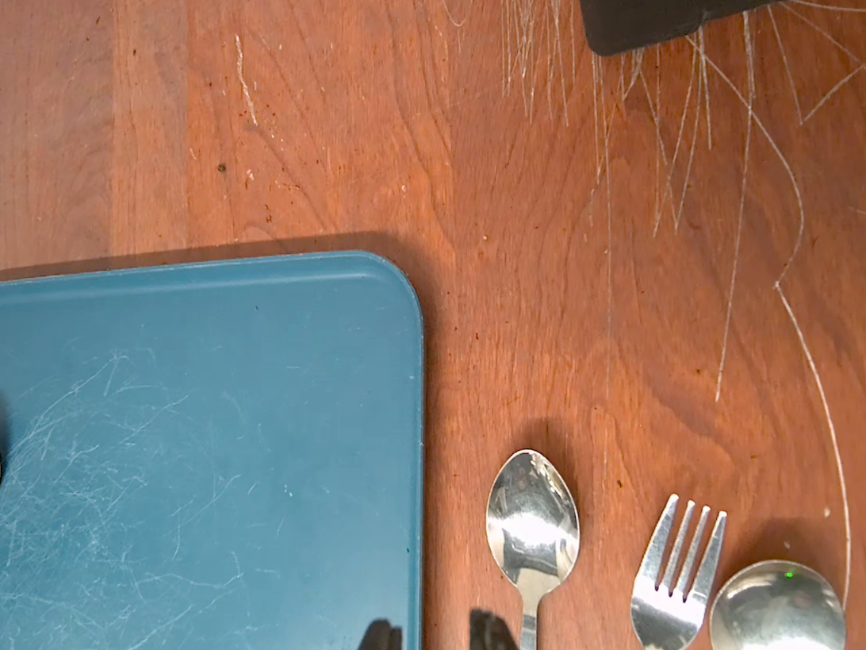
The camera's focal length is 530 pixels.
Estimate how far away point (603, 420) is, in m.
0.203
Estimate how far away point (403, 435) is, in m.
0.228
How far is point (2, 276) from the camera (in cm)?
33.3
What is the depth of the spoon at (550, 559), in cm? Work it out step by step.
Physical size: about 2.9 cm
Opposite edges: (504, 573), (577, 552)
Size in the image = sqrt((577 - 504)^2 + (573 - 552)^2) = 76 px
Distance from the camera = focal length * physical size / size in the image = 530 * 2.9 / 76 = 20.2 cm
